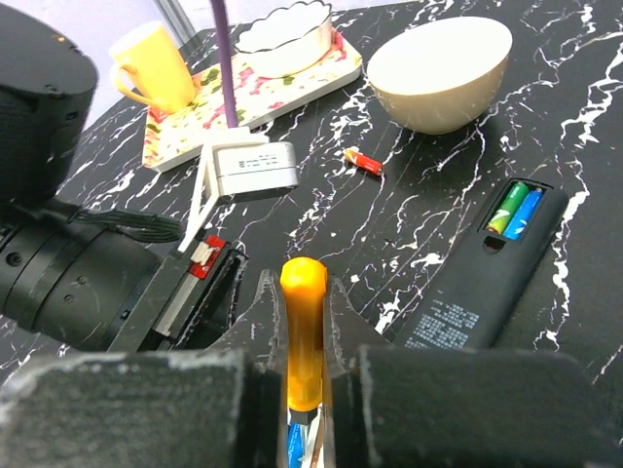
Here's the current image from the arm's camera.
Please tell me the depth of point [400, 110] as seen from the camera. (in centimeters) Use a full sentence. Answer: Measured from the camera, point [400, 110] is 31.3 cm away.
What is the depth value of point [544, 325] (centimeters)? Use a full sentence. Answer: Point [544, 325] has a depth from the camera of 21.5 cm.
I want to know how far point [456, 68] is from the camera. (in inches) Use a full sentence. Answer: Along the camera's viewing axis, point [456, 68] is 13.3 in out.
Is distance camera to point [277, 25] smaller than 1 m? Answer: Yes
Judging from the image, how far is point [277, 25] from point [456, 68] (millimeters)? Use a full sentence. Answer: distance from point [277, 25] to point [456, 68] is roughly 315 mm
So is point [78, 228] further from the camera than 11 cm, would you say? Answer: Yes
